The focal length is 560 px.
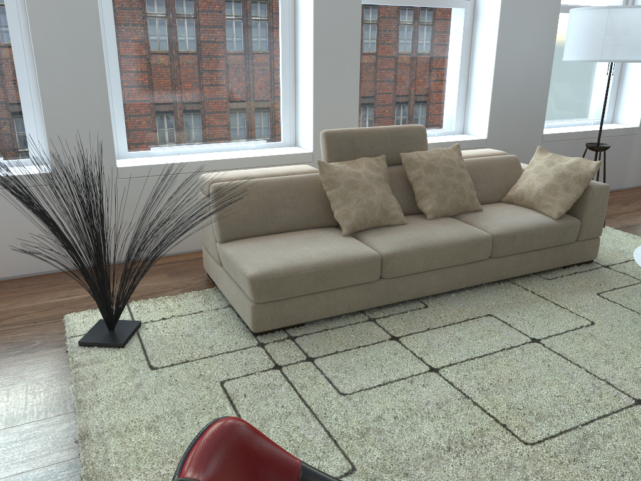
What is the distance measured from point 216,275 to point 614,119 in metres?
5.03

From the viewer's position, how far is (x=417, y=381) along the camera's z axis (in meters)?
2.50

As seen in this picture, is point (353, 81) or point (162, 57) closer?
point (162, 57)

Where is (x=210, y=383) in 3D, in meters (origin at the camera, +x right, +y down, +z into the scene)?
(-0.49, 0.64, 2.48)

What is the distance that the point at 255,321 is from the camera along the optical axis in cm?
283

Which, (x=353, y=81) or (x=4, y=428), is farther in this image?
(x=353, y=81)

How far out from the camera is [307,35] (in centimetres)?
411

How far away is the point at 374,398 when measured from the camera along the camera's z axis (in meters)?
2.38

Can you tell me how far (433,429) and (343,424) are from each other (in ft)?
1.16

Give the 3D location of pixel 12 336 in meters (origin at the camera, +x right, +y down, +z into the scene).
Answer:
(-1.62, 0.50, 2.91)

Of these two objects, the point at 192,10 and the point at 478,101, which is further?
the point at 478,101

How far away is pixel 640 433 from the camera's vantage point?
2174 millimetres

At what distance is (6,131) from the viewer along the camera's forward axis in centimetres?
366

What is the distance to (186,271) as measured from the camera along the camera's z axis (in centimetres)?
376

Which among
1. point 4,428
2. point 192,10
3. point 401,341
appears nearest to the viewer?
point 4,428

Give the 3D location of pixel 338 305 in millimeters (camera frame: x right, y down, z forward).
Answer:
(101, 353, 3027)

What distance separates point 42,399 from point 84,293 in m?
1.12

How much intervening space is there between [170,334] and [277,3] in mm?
2655

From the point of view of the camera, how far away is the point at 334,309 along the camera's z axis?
9.92ft

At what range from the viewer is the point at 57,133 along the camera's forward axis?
349 centimetres

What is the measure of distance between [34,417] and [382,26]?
3825mm

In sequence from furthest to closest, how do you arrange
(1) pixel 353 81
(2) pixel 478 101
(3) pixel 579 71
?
1. (3) pixel 579 71
2. (2) pixel 478 101
3. (1) pixel 353 81

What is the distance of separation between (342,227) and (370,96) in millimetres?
1904
